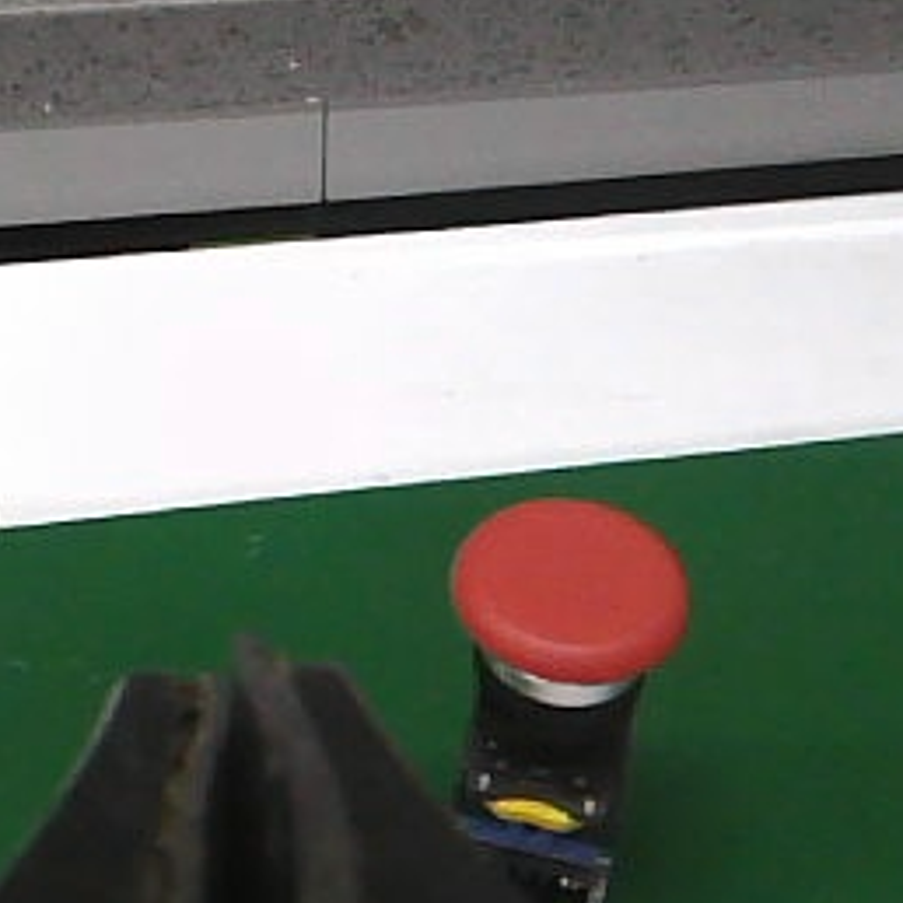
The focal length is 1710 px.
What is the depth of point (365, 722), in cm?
10.8
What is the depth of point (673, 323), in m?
0.547
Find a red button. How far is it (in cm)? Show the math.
Position in the image: (572, 589)
Opposite edges: (453, 593), (687, 593)
Apparent span = 687 − 453 = 234 px
True span ≈ 3.8 cm
Distance from the camera = focal length × true span / apparent span = 1710 × 3.8 / 234 = 27.8 cm
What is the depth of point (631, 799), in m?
0.336
